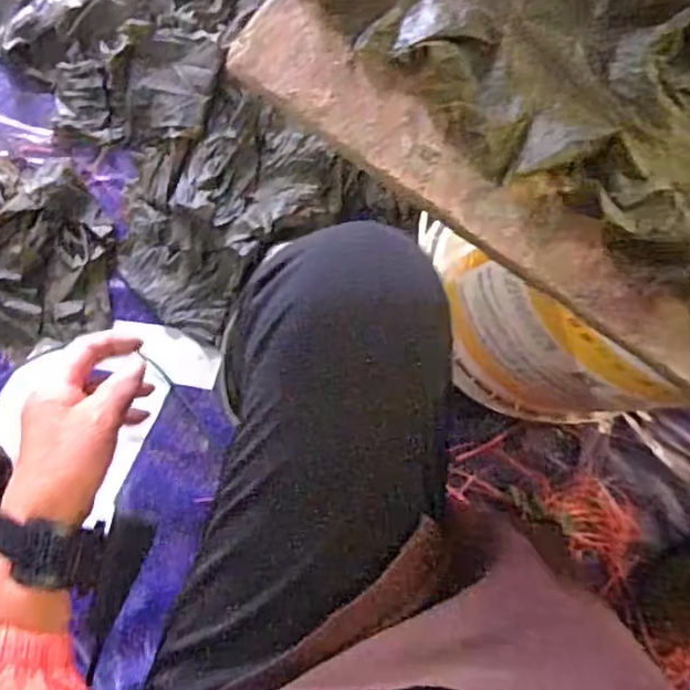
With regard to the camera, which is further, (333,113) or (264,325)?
(333,113)

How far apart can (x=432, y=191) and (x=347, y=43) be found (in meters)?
0.115

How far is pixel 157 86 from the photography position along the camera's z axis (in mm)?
791

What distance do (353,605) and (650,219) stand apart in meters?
0.300

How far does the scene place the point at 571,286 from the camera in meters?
0.443

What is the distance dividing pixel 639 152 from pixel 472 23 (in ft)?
0.449

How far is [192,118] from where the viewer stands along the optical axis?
2.597 ft

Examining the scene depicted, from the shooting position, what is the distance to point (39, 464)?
0.380 m

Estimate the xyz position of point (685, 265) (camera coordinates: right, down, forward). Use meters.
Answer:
(0.211, -0.055, 0.453)

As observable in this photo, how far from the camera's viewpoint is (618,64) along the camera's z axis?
0.463 m

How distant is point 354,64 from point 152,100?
1.514 ft

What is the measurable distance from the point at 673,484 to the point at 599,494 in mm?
94

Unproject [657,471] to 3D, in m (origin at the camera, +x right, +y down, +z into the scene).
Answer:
(0.358, 0.140, 0.861)

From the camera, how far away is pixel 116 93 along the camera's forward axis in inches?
31.35

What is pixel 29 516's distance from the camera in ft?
1.216

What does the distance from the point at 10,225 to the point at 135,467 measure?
0.326 m

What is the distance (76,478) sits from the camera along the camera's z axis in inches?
15.35

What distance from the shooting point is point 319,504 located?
374mm

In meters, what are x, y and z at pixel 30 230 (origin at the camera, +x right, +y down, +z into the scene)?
(-0.384, -0.142, 0.753)
